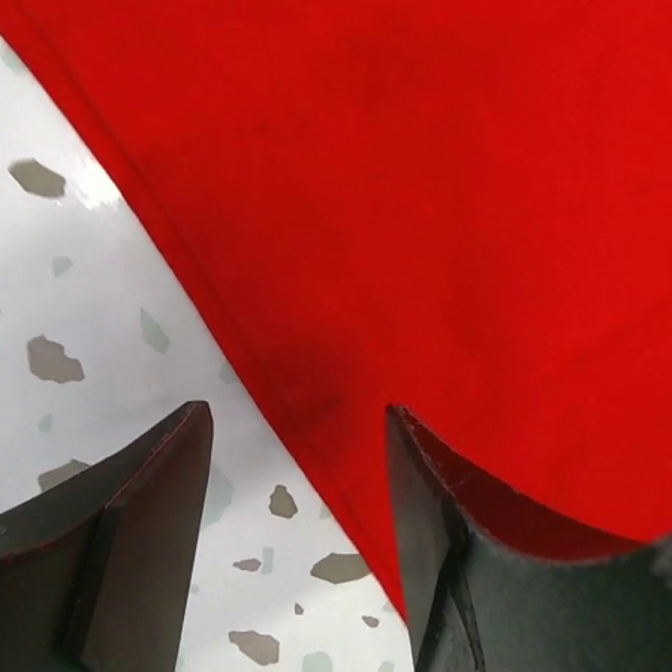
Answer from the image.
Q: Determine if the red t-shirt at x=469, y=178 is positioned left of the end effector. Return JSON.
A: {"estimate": false}
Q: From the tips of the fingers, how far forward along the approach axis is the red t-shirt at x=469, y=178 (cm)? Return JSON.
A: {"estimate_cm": 5.7}
